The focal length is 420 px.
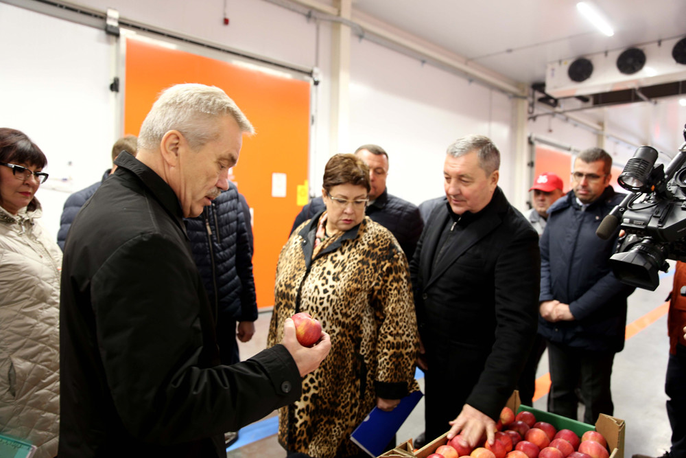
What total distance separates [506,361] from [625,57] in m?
7.02

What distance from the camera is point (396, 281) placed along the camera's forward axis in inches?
66.4

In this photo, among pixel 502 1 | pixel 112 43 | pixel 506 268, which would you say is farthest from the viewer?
pixel 502 1

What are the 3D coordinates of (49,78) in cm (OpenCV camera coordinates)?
(-234, -120, 338)

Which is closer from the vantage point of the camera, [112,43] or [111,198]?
[111,198]

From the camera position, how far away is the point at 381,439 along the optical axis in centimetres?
153

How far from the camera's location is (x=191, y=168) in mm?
951

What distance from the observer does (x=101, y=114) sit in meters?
3.68

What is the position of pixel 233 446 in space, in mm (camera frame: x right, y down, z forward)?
(-661, 1314, 2564)

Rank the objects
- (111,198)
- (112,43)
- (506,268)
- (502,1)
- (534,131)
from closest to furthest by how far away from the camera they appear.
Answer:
(111,198) → (506,268) → (112,43) → (502,1) → (534,131)

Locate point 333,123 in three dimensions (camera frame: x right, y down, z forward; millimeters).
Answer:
(-126, -1336, 5367)

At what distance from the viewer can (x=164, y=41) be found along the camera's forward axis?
3.98m

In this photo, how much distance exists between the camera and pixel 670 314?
2203 millimetres

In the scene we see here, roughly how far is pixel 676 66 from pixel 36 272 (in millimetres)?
7910

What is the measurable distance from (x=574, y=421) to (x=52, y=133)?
13.0ft

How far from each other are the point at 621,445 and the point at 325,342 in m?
1.11

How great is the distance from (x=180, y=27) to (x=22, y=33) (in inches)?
51.2

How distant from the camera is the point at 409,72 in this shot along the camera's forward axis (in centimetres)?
653

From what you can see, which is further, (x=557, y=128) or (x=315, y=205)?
(x=557, y=128)

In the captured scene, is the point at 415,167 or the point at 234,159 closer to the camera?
the point at 234,159

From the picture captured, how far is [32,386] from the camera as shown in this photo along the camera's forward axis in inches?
60.1

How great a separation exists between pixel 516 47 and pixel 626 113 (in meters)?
6.57

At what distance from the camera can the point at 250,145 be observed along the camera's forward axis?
462cm
